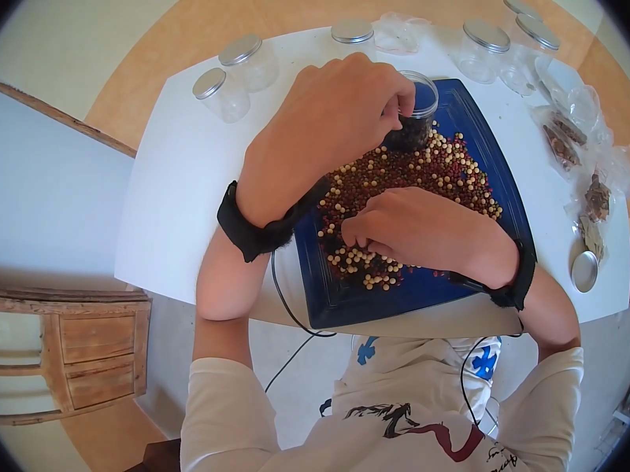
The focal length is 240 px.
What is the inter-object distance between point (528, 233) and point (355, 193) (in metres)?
0.248

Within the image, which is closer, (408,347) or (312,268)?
(312,268)

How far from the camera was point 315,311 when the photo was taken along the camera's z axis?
289mm

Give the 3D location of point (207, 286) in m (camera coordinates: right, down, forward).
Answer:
(-0.119, 0.056, 0.246)

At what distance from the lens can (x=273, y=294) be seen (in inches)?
12.53

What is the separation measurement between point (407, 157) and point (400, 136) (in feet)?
0.100

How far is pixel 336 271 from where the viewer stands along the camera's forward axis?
0.292 meters

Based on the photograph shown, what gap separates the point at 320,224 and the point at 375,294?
0.110 metres

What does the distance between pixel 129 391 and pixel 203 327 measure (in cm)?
175.6

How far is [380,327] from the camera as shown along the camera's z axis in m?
0.272

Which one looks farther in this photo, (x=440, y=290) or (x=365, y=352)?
(x=365, y=352)

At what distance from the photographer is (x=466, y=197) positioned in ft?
0.861

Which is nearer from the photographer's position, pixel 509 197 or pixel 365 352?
pixel 509 197

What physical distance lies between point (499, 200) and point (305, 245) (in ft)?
0.875

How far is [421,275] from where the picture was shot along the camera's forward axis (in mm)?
267

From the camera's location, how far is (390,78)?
0.129 meters

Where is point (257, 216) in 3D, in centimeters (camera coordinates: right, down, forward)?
(-3.9, -1.3, 15.9)

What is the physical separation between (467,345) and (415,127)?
1.284ft

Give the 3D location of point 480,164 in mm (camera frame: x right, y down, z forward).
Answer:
(225, -97, 261)

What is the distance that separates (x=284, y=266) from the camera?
332mm

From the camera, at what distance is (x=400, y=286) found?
27.0 centimetres
